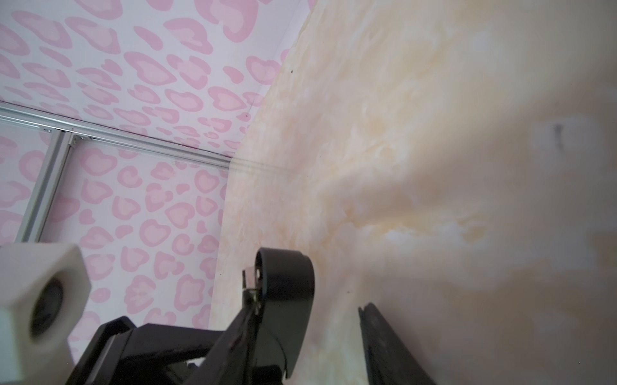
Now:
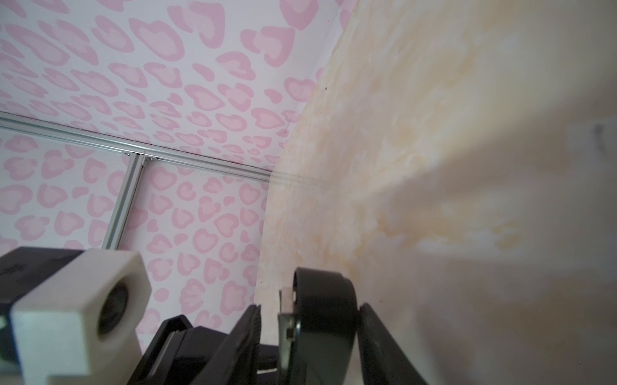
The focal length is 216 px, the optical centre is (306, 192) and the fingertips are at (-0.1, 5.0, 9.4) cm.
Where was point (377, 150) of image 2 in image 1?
[345, 140]
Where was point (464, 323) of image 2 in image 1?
[429, 311]
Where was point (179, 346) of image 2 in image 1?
[124, 346]
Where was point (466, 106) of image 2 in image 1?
[437, 100]
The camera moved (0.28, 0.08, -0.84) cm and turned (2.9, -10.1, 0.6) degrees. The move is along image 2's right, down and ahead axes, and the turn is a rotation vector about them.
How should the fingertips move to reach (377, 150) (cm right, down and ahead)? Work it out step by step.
Match in image 1: (345, 140)
Lens distortion: small
Corrected for the turn = (345, 140) rotated by (-2.9, 10.1, -0.6) degrees = (385, 149)
Shift in x = 385 − 377 = 8 px, too small to triangulate
Depth ≈ 14.7 cm
Right of the camera ≈ 4.8 cm
Down from the camera ≈ -2.7 cm
From the fingertips = (right, down, depth) − fingertips = (4.8, -2.7, 14.7) − (-0.1, 5.0, 9.4) = (4.9, -7.7, 5.3) cm
Would closing now pinch that exact spot? no
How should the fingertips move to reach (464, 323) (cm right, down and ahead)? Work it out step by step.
Match in image 1: (429, 311)
Lens distortion: small
Corrected for the turn = (429, 311) rotated by (-2.9, 10.1, -0.6) degrees = (493, 341)
Shift in x = 493 − 464 = 29 px
Pixels from centre = 493 − 306 = 187 px
Depth = (focal length × move right − pixels from centre × move ahead) ÷ shift = (216 × 0.28 − 187 × (-0.84)) ÷ 29 = (60.48 − (-157.08)) ÷ 29 = 217.56 ÷ 29 = 7.5 cm
Right of the camera ≈ 5.5 cm
Down from the camera ≈ 4.3 cm
From the fingertips = (right, down, depth) − fingertips = (5.5, 4.3, 7.5) − (-0.1, 5.0, 9.4) = (5.6, -0.7, -1.9) cm
Would closing now pinch that exact spot? no
